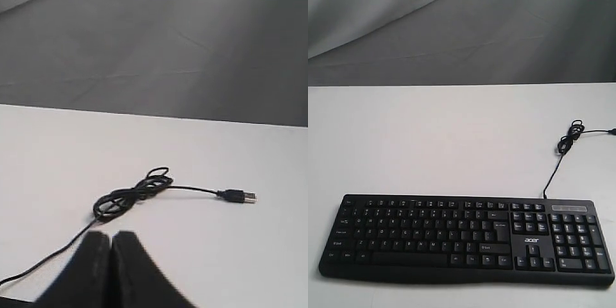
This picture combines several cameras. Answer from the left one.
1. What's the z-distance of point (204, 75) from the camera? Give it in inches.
about 38.2in
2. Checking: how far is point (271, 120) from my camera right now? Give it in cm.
about 101.9cm
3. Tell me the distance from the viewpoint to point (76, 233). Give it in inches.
about 15.3in
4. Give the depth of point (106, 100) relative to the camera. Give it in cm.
about 100.2cm
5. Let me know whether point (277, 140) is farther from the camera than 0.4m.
yes
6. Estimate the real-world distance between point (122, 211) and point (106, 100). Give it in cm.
about 61.8cm
